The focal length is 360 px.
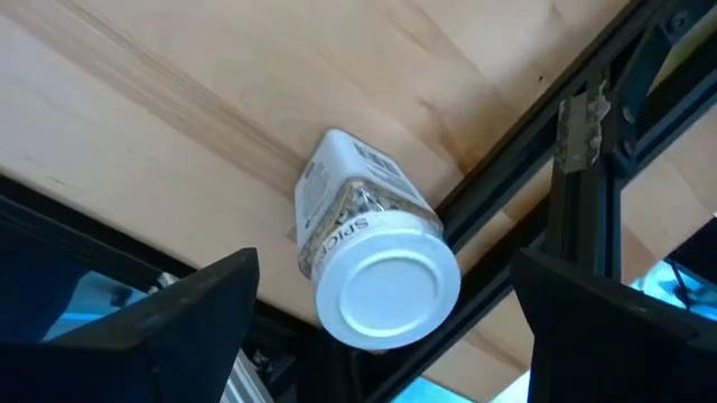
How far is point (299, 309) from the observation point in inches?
9.55

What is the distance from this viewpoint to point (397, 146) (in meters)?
0.200

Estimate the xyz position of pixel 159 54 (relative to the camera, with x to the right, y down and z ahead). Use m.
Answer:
(-0.090, -0.067, 0.164)

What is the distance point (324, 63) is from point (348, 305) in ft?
0.388

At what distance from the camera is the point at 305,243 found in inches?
5.08

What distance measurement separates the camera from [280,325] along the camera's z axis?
0.799 feet

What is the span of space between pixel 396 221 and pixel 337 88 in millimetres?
99

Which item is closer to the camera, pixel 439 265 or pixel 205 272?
pixel 205 272

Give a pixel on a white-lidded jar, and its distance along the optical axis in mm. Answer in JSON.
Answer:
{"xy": [375, 252], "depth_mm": 104}

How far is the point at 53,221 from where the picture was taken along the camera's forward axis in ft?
0.612

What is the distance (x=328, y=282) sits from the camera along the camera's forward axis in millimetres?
108

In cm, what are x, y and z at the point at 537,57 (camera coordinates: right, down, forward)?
(9.4, -7.5, 18.7)

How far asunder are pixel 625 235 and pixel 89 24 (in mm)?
336

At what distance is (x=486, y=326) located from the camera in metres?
0.274

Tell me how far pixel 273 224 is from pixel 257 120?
0.201ft

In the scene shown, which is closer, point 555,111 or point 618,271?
point 618,271

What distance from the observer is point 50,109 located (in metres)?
0.168

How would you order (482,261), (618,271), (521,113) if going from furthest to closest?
1. (482,261)
2. (521,113)
3. (618,271)
